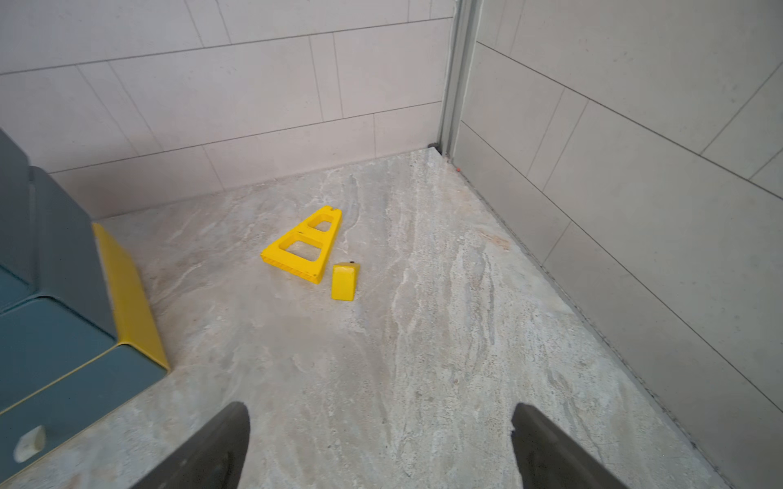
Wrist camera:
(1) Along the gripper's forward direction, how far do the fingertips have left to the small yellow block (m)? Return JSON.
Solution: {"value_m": 0.242}
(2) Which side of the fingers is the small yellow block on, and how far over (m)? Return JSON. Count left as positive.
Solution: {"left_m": 0.051}
